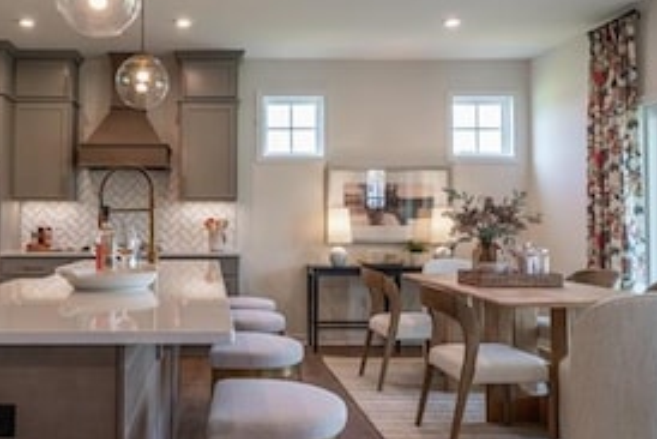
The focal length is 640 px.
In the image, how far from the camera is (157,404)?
2.19m

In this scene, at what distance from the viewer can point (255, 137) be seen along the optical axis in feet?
21.3

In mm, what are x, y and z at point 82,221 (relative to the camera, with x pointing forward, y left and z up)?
(6127, 2490, -27)

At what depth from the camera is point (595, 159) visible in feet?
18.3

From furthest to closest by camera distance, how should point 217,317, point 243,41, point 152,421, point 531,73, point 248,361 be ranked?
point 531,73, point 243,41, point 248,361, point 152,421, point 217,317

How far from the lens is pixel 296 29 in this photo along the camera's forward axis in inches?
219

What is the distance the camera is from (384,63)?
676 cm

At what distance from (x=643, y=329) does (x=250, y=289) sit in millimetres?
4021

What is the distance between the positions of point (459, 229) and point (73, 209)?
12.6ft

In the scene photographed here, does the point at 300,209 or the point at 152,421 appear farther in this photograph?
the point at 300,209

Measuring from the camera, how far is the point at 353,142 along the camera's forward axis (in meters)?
6.67

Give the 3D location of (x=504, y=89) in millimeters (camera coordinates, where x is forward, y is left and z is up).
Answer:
(6908, -1691, 1275)

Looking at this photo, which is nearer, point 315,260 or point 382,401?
point 382,401

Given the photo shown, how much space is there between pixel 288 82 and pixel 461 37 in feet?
5.47

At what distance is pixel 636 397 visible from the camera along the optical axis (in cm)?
306

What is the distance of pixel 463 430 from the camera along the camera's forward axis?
376 cm

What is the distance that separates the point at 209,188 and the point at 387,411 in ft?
9.62

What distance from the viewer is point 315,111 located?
6670 mm

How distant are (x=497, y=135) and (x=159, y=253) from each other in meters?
3.64

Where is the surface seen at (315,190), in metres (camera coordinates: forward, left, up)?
(6.58, 0.19, 0.28)

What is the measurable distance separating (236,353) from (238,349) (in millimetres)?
35

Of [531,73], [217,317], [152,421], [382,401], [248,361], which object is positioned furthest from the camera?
[531,73]
